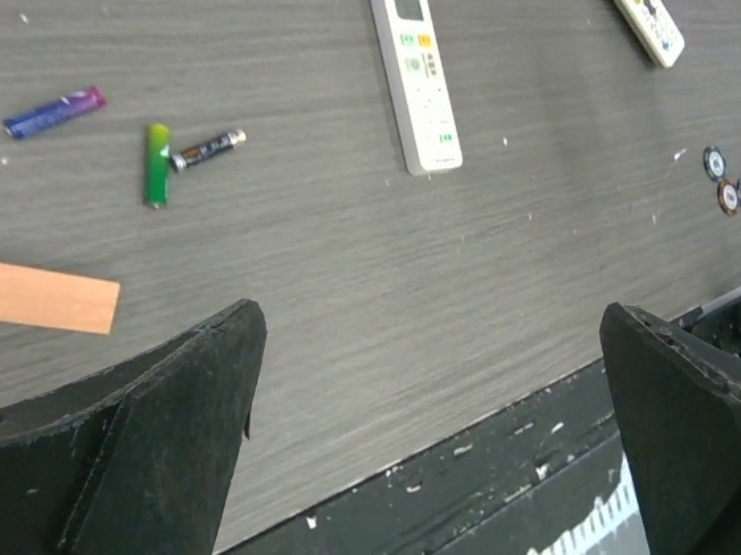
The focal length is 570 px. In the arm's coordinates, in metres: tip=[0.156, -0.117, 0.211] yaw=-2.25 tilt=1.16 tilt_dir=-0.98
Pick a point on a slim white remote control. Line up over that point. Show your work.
Slim white remote control: pixel (399, 1)
Going straight down, the gripper lands at: (235, 330)
Gap right in the image ≈ 0.088 m
Gap up in the image ≈ 0.222 m
Image right, in the arm's axes = (cos(yaw), sin(yaw)) = (cos(-2.25), sin(-2.25)) = (-0.628, -0.778)
Image up, in the arm's axes = (-sin(yaw), cos(yaw)) = (0.778, -0.628)
Move = gap right × image right + gap up × image up = 0.088 × (-0.628, -0.778) + 0.222 × (0.778, -0.628) = (0.117, -0.208) m
Target = tip + move = (0.156, -0.117) + (0.117, -0.208) = (0.273, -0.325) m
Distance to move = √(0.117² + (-0.208)²) = 0.239 m
Lined up to begin with (within 0.02 m)? 0.239 ≥ 0.02, so no
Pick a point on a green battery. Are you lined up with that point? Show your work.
Green battery: pixel (157, 170)
Going straight down, the gripper lands at: (235, 330)
Gap right in the image ≈ -0.048 m
Gap up in the image ≈ 0.081 m
Image right, in the arm's axes = (cos(yaw), sin(yaw)) = (cos(-2.25), sin(-2.25)) = (-0.628, -0.778)
Image up, in the arm's axes = (-sin(yaw), cos(yaw)) = (0.778, -0.628)
Move = gap right × image right + gap up × image up = -0.048 × (-0.628, -0.778) + 0.081 × (0.778, -0.628) = (0.093, -0.014) m
Target = tip + move = (0.156, -0.117) + (0.093, -0.014) = (0.249, -0.131) m
Distance to move = √(0.093² + (-0.014)²) = 0.094 m
Lined up (within 0.02 m)? 0.094 ≥ 0.02, so no
